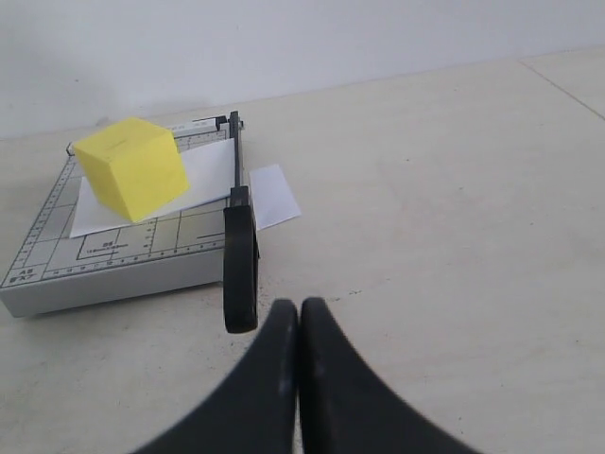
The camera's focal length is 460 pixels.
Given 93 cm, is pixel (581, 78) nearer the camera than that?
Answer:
Yes.
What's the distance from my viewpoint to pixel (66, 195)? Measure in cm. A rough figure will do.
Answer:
Approximately 44 cm.
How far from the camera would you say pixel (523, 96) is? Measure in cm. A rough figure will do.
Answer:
Roughly 56 cm from the viewpoint.
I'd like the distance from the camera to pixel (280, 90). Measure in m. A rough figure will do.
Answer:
0.66 m, roughly.
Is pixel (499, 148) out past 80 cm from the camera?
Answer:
No.
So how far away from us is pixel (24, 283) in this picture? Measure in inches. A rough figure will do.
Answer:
Estimated at 14 in.
